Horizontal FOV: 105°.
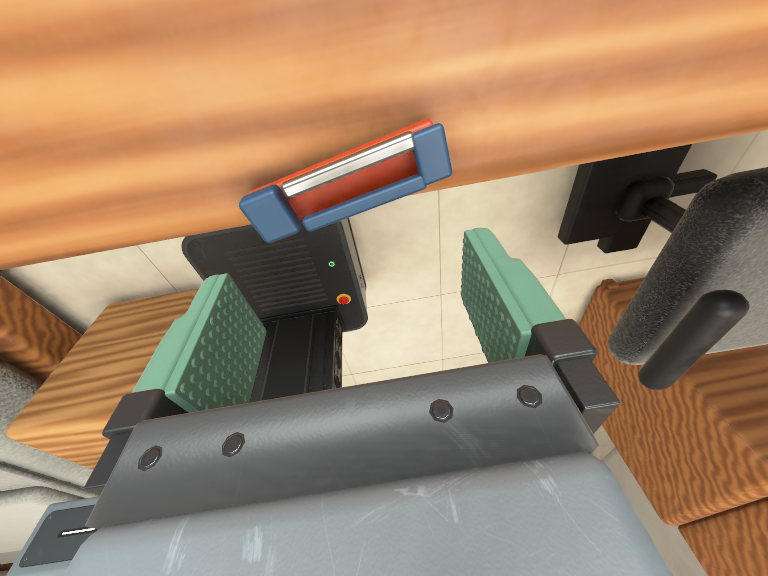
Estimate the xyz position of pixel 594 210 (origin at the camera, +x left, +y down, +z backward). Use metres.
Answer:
(-0.720, -0.265, -1.017)

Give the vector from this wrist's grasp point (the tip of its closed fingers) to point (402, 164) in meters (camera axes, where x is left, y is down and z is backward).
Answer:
(-0.025, -0.079, -0.062)

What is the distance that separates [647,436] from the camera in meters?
1.274

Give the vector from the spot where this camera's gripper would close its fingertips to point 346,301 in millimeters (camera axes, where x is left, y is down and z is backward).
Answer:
(113, 46, -870)

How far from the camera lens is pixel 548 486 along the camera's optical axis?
48 mm

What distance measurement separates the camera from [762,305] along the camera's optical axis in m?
0.690

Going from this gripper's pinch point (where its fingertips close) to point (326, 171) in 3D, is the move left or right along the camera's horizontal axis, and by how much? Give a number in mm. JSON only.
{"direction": "left", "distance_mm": 21}

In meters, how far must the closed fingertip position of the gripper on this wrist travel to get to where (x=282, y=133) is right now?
0.119

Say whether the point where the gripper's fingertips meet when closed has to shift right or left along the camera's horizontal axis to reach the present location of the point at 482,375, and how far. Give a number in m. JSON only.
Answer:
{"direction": "right", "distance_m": 0.034}

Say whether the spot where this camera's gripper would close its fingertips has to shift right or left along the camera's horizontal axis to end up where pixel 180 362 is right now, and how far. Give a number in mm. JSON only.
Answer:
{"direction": "left", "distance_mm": 48}

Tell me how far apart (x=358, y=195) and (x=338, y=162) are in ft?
0.109

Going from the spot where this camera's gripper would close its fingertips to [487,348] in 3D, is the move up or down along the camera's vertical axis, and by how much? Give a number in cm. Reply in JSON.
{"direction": "down", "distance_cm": 2.3}

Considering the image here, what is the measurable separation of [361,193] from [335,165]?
3.3cm

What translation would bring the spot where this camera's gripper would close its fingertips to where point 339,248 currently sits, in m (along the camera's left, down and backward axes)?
(0.117, -0.114, -0.735)

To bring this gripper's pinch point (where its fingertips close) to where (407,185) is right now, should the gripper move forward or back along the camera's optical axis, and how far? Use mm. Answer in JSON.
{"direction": "forward", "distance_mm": 56}

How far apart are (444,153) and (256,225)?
5.04 inches

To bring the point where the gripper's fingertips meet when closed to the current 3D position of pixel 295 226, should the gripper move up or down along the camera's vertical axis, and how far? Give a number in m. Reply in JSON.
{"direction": "up", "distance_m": 0.041}

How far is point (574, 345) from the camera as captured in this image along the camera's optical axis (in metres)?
0.072

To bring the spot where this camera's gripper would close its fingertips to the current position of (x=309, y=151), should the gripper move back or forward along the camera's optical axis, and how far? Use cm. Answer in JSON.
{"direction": "forward", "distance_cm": 6.1}

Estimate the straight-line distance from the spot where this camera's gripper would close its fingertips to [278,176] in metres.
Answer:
0.118
